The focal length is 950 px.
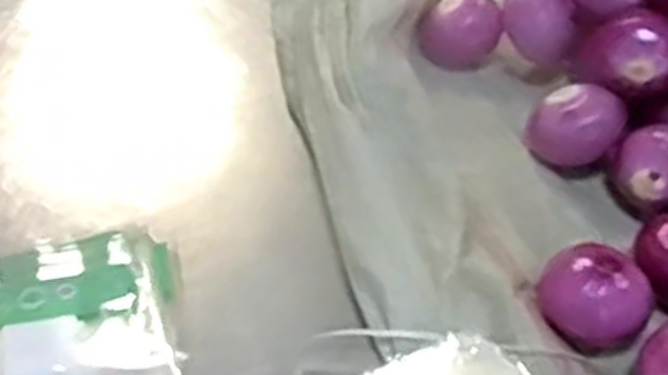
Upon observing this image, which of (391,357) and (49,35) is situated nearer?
(391,357)

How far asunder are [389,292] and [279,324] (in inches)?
3.66

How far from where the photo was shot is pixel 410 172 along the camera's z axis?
844mm

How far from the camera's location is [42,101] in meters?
0.965

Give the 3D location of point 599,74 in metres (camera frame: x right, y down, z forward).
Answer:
(0.243, -0.108, 0.939)

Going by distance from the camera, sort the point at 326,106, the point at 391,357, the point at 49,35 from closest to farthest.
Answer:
the point at 391,357 → the point at 326,106 → the point at 49,35

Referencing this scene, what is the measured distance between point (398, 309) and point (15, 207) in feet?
1.211

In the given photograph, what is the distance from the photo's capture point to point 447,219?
0.826 meters

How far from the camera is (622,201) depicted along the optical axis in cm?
87.8

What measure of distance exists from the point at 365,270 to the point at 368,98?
0.164 m

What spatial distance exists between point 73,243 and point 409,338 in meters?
0.308

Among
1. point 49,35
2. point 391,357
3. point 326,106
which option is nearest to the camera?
point 391,357

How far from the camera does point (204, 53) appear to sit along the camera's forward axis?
1.043m

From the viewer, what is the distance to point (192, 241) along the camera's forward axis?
0.853 m

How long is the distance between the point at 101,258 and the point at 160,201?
81mm

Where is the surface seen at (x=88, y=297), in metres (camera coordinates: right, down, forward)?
(-0.207, 0.094, 0.796)

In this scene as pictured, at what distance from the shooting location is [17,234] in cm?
86.5

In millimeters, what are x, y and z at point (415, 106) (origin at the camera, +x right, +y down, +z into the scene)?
(74, -77, 918)

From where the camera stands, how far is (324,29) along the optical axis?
94.1 cm

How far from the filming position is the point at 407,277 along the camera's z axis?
2.653 feet

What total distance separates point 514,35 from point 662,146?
0.180m

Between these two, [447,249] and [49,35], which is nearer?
[447,249]
